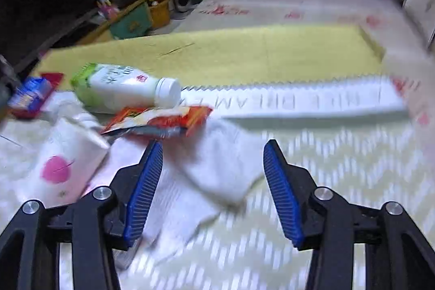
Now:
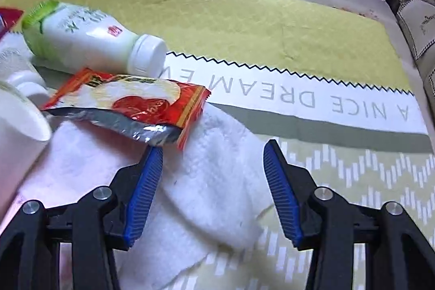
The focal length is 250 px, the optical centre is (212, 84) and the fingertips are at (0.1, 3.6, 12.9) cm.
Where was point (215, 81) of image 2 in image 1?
[219, 102]
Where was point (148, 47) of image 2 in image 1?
[166, 86]
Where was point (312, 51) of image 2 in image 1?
[294, 64]
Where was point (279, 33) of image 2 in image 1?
[265, 57]
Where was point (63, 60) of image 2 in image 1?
[108, 104]
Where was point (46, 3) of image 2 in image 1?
[88, 65]
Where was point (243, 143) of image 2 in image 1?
[238, 138]
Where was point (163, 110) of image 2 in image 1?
[177, 120]
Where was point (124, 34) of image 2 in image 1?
[149, 80]
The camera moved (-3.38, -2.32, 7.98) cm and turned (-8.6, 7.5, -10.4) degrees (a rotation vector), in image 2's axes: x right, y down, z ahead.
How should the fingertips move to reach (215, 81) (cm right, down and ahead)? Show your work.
Same point in image 1: (219, 102)
Lens distortion: small
Corrected for the turn = (219, 102) rotated by (8.6, -7.5, 10.4) degrees = (186, 63)
Disparity in x = 186 - 215 = -29 px
Pixels from centre = 186 - 212 = -26 px
Depth = (focal length · move right - pixels from centre · move ahead) / disparity = (250 · (-3.38) - (-26) · 7.98) / (-29) = (-845 - (-207.48)) / (-29) = -637.52 / (-29) = 22.0 cm
Right of the camera = (x - centre x) · depth / focal length = (215 - 212) · 22.0 / 250 = 0.3 cm
Down from the camera = (y - centre y) · depth / focal length = (81 - 84) · 22.0 / 250 = -0.3 cm
From the fingertips = (right, down, depth) - fingertips = (0.3, -0.3, 22.0) - (0.1, 3.6, 12.9) = (0.2, -3.9, 9.1) cm
Between the fingers? no
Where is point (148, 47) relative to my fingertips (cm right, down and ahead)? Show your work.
Same point in image 1: (166, 86)
Lens distortion: too large to triangulate
Estimated depth ≈ 18.7 cm
Right of the camera ≈ -5.0 cm
Down from the camera ≈ -2.8 cm
From the fingertips = (right, down, depth) - fingertips = (-5.0, -2.8, 18.7) - (0.1, 3.6, 12.9) = (-5.1, -6.4, 5.8) cm
Between the fingers? no
